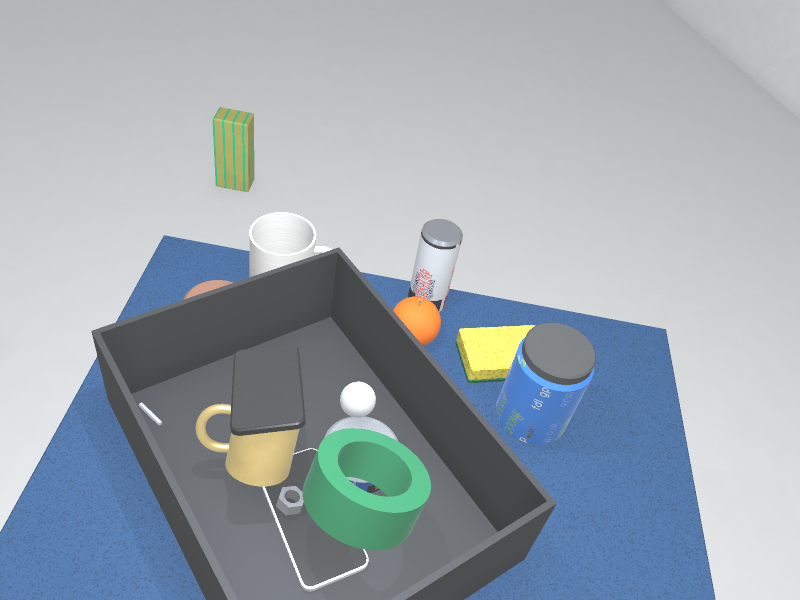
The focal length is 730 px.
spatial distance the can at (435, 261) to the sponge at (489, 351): 0.135 m
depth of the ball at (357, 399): 0.802 m
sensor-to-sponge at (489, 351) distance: 0.942 m
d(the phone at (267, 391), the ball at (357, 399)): 0.105 m
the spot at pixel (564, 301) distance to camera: 2.185 m
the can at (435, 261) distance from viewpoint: 0.936 m
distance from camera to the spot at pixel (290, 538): 0.749 m
